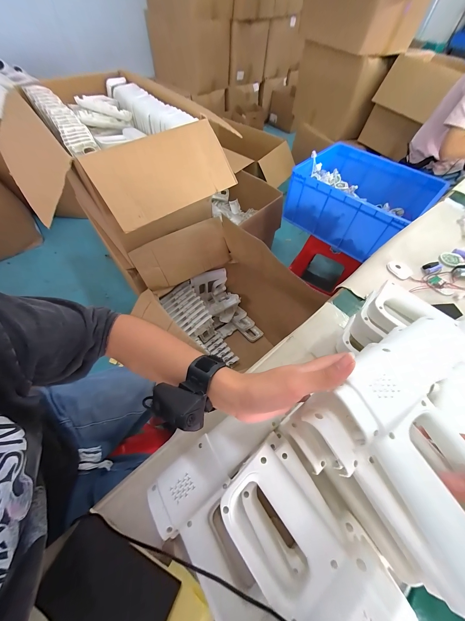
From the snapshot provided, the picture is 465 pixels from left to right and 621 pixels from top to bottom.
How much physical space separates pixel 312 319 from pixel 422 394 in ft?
0.88

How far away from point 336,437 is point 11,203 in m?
2.14

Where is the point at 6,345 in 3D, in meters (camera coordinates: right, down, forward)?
(-0.232, 0.036, 0.222)

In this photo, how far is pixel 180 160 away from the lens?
64.9 centimetres

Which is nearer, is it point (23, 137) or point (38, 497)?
point (38, 497)

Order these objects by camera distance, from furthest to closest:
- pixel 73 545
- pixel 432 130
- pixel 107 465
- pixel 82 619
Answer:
1. pixel 432 130
2. pixel 107 465
3. pixel 73 545
4. pixel 82 619

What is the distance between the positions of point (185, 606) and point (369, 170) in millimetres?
1492

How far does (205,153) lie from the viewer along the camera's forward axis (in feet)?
2.20

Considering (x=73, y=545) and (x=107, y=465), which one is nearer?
(x=73, y=545)

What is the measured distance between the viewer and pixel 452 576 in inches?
6.61

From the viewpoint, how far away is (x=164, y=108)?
789 mm

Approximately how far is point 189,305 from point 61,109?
0.85 meters

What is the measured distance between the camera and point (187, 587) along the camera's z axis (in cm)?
27.6

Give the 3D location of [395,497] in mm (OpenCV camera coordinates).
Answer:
(152, 174, 201)

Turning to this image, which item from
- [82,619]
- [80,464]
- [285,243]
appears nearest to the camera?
[82,619]

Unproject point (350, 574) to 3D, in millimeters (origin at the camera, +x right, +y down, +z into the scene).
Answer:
(108, 241, 198)

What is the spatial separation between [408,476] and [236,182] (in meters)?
0.82

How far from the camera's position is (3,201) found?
1388 mm

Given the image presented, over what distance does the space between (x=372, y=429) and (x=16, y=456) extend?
37.0cm

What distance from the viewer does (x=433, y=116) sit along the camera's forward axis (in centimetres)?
94.2

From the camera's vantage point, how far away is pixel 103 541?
30.1 cm

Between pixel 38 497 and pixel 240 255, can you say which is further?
pixel 240 255

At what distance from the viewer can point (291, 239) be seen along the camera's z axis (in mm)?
1724
